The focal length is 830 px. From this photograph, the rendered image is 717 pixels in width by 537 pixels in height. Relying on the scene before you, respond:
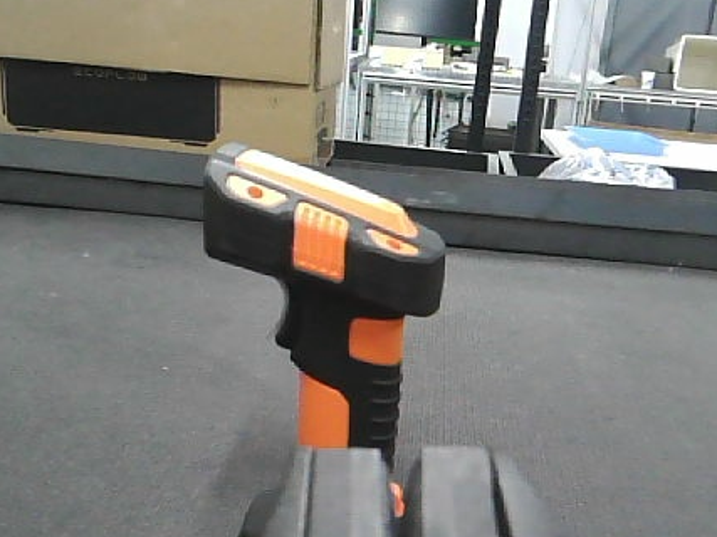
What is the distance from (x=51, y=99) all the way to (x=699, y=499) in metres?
0.81

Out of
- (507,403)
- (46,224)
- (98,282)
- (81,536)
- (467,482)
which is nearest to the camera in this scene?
(467,482)

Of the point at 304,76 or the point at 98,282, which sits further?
the point at 304,76

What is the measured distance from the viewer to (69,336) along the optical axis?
2.046 feet

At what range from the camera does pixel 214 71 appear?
943mm

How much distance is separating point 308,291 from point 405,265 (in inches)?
1.76

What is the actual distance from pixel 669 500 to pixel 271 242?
277mm

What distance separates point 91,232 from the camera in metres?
0.89

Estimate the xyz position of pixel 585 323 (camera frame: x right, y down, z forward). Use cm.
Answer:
(19.9, 4.8, 72.0)

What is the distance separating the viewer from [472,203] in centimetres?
91.6

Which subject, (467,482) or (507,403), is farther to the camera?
(507,403)

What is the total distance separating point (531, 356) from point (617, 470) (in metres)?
0.17

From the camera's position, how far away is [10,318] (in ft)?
2.14

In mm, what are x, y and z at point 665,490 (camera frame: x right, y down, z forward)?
(172, 125, 458)

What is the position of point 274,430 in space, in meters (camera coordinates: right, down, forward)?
(-0.050, 0.098, 0.503)

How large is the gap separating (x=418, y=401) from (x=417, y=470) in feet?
1.47

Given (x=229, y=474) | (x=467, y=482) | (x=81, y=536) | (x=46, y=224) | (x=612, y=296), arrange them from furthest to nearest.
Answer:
(x=46, y=224), (x=612, y=296), (x=229, y=474), (x=81, y=536), (x=467, y=482)

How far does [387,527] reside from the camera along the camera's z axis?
9.5 cm

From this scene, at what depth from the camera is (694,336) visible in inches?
27.61

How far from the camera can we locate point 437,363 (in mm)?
616

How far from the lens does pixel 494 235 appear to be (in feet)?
3.04

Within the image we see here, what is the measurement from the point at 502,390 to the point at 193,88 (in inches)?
21.92

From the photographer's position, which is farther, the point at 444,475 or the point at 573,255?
the point at 573,255
